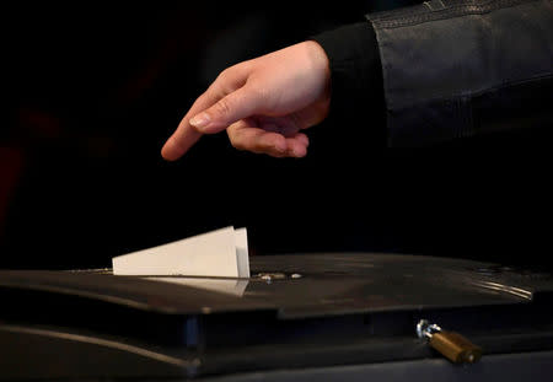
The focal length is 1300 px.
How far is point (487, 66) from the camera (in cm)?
132.3
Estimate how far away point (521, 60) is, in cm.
132.5
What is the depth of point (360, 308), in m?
1.016
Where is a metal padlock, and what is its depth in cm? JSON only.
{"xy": [449, 343], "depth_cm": 101.7}
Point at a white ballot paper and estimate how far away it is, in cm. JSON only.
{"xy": [192, 257], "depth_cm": 121.2}
